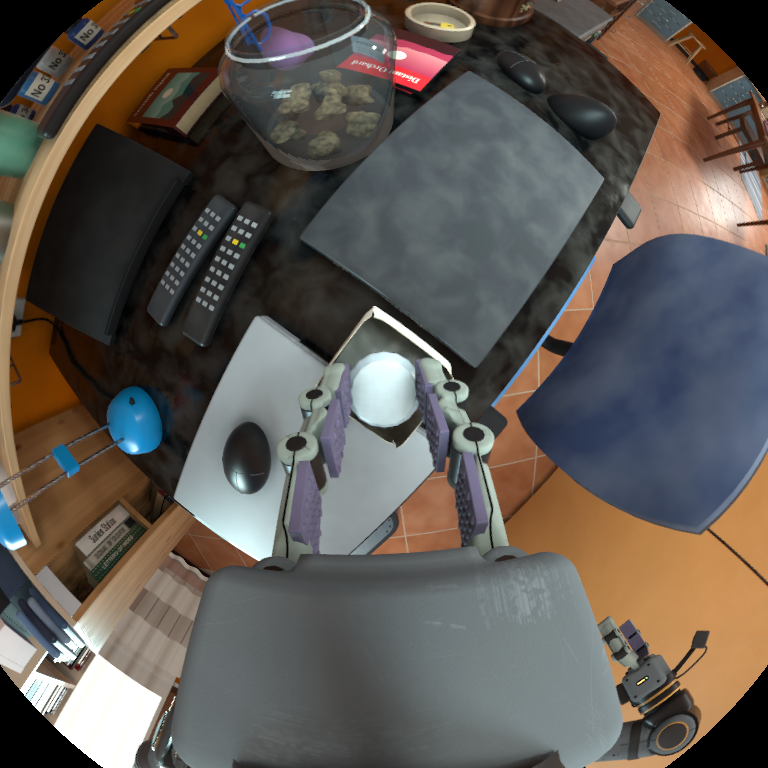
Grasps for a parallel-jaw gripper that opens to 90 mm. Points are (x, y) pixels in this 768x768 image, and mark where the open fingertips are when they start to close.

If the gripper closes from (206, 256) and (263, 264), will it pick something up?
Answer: No

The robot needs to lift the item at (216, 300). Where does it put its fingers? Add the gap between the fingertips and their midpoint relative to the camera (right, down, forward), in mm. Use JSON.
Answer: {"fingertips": [[201, 275], [258, 263]], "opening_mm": 86, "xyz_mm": [-193, -142, 300]}

